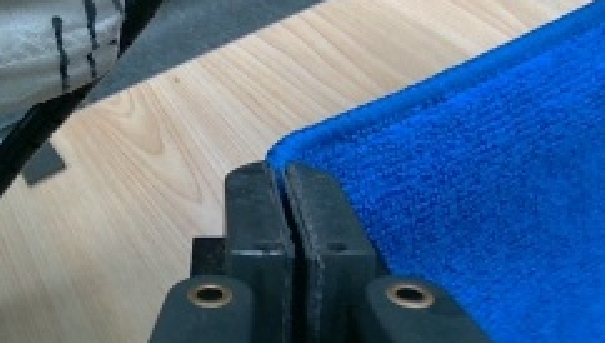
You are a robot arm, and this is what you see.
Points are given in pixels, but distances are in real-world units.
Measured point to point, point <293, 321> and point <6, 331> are 17.8 centimetres apart.
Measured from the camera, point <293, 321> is 8.2 centimetres away.
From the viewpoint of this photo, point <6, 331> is 20.7 centimetres away.
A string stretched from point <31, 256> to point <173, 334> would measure 20.3 centimetres.
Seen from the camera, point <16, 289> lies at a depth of 22.1 centimetres.
